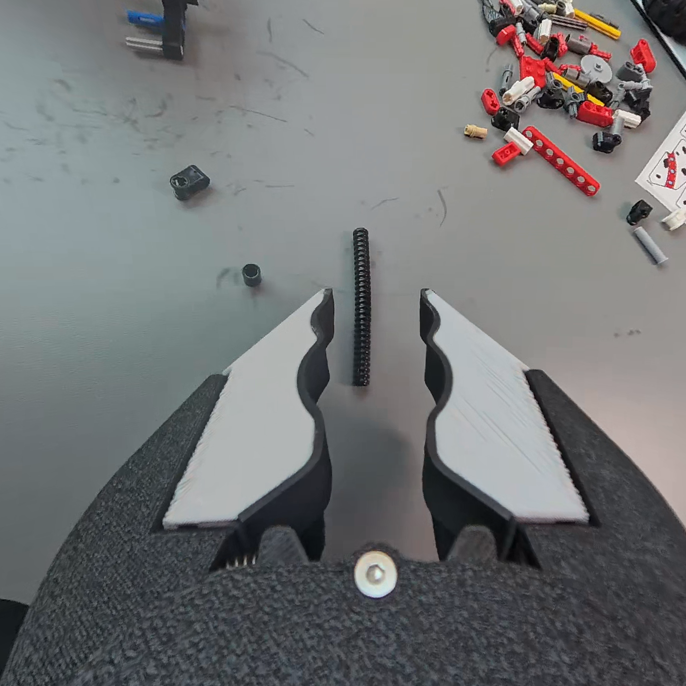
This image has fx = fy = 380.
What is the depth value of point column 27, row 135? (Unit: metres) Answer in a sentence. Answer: The z-distance from the camera to point column 27, row 135 is 0.169 m.
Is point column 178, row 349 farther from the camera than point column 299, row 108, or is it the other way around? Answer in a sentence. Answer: Of point column 178, row 349 and point column 299, row 108, the camera is farther from point column 299, row 108.
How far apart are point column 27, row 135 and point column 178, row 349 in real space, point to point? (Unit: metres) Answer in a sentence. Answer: A string stretched from point column 27, row 135 to point column 178, row 349 would measure 0.112 m.
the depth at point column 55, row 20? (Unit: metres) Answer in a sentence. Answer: Measured from the camera, point column 55, row 20 is 0.185 m away.
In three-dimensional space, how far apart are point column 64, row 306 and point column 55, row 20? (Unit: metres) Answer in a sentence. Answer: Measured in 3D, the distance from point column 64, row 306 to point column 55, row 20 is 0.142 m.
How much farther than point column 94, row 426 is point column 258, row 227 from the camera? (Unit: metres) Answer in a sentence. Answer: The distance from the camera to point column 258, row 227 minus the distance to point column 94, row 426 comes out to 0.028 m.
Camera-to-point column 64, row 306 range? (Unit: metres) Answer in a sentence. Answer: In camera coordinates, point column 64, row 306 has a depth of 0.154 m.
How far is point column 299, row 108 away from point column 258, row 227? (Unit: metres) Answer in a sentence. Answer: Measured in 3D, the distance from point column 299, row 108 to point column 258, row 227 is 0.072 m.
